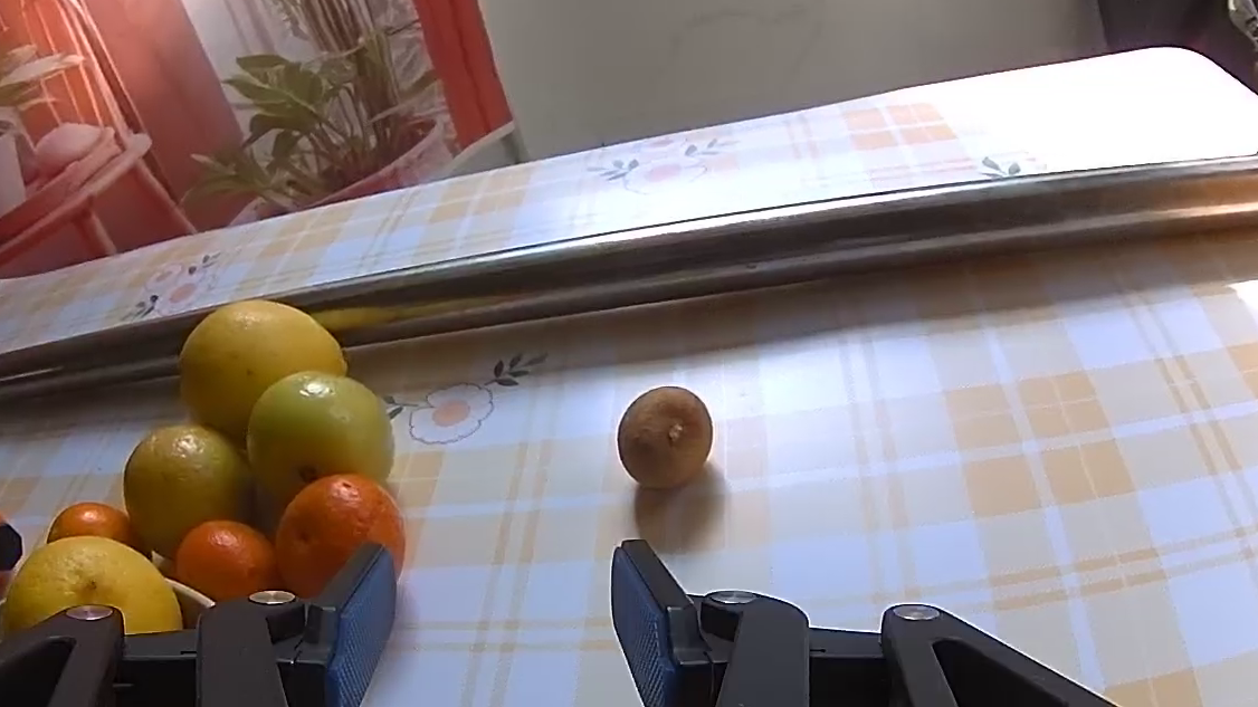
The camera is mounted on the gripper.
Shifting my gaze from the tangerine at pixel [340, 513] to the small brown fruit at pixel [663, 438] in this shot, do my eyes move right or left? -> right
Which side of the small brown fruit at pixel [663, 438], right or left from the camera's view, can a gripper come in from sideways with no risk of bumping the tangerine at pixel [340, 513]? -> right
